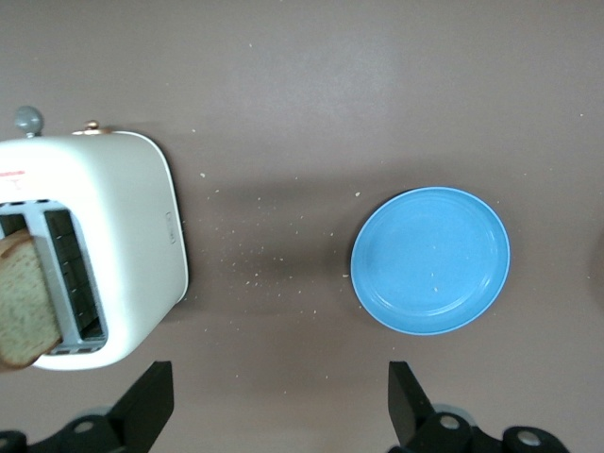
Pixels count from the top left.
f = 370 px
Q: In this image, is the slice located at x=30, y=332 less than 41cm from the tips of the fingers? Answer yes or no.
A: yes
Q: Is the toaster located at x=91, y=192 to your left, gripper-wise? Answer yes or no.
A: yes
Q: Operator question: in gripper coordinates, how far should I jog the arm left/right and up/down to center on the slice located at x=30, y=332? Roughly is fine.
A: Move the gripper 23cm to the left and 4cm down.
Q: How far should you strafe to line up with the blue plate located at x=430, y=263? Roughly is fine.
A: 17cm to the right, roughly.
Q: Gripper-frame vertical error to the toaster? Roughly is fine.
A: Nudge it 8cm up.
